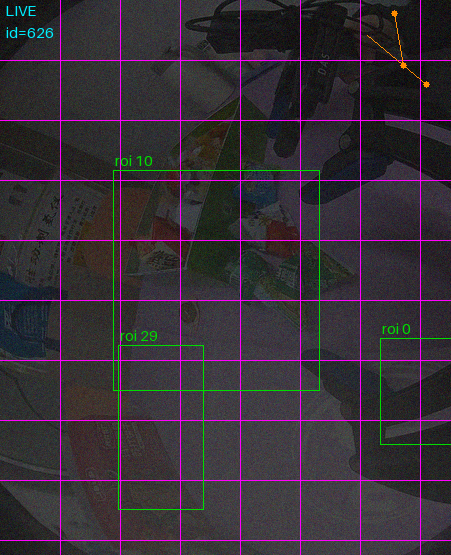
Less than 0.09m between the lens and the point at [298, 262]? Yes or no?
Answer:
no
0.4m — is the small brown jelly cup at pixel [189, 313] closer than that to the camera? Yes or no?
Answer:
yes
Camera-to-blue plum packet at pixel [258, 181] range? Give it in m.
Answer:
approx. 0.211m
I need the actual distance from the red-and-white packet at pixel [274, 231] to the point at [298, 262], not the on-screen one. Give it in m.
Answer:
approx. 0.042m
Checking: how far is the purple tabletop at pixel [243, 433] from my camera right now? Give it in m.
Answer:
approx. 0.166m
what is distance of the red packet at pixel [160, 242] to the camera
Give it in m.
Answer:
approx. 0.180m
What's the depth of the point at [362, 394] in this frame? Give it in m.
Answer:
approx. 0.061m
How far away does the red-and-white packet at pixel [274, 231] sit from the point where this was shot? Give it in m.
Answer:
approx. 0.179m
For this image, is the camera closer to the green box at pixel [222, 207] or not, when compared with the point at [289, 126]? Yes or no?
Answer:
no
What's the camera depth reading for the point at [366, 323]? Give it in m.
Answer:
approx. 0.130m
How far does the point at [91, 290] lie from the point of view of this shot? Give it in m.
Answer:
approx. 0.616m
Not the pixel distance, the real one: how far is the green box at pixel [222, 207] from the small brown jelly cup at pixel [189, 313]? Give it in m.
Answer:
approx. 0.134m
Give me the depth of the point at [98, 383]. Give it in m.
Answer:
approx. 0.551m
